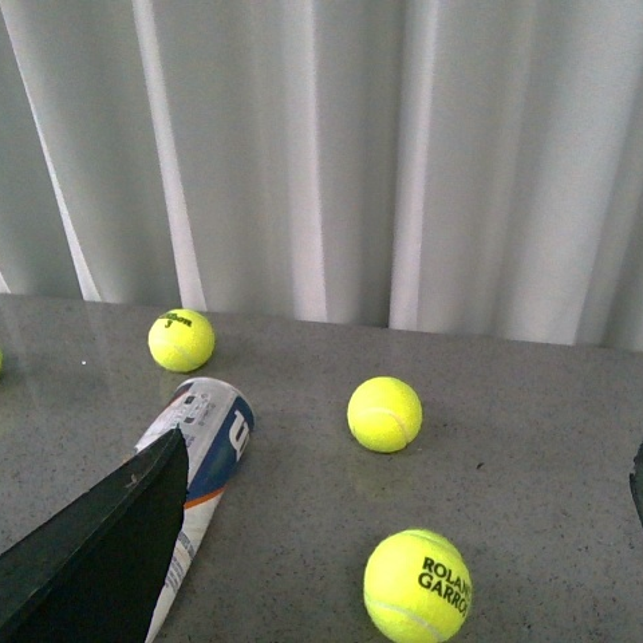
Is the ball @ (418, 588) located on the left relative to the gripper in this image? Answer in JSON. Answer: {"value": false}
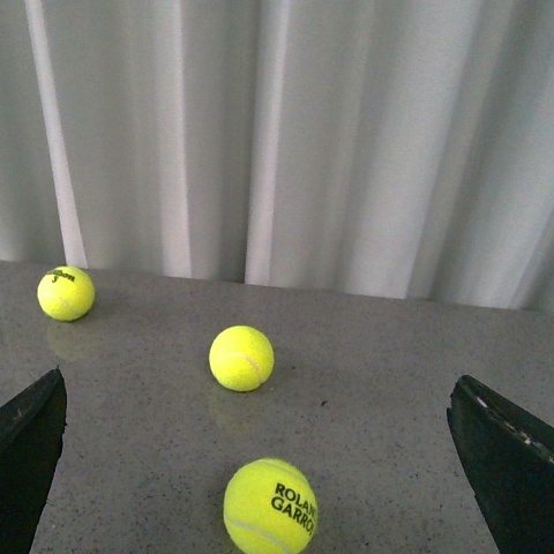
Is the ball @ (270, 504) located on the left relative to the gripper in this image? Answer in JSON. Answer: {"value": false}
